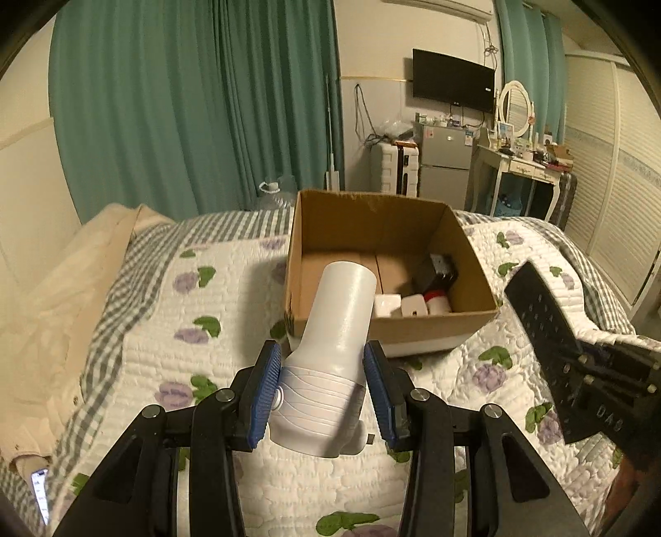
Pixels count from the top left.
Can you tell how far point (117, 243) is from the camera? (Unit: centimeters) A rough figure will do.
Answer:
45 cm
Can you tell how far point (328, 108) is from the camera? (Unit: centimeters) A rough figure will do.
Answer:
171 cm
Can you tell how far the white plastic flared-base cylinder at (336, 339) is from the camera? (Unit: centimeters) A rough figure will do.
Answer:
12 cm
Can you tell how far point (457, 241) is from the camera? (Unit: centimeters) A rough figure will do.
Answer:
30 cm
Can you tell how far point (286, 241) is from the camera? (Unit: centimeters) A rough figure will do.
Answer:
42 cm
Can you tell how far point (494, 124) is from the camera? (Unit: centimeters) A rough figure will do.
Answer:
141 cm
